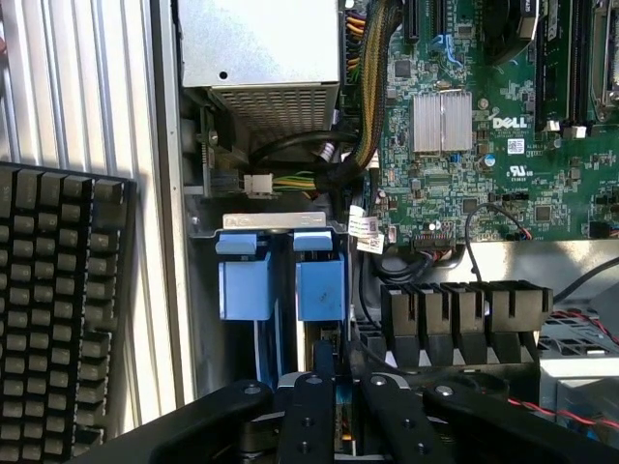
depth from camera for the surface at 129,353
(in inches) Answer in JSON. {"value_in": 13.5}
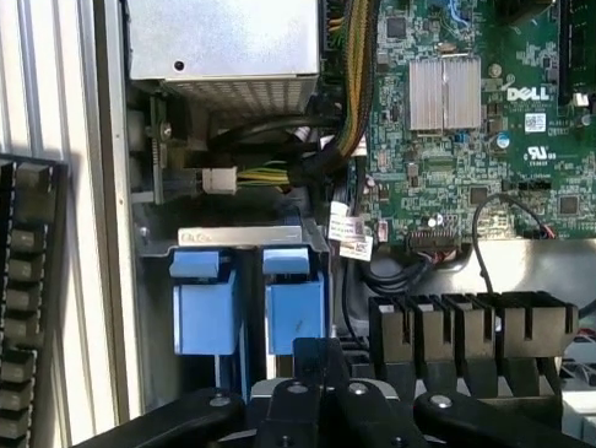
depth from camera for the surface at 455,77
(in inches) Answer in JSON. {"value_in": 11.7}
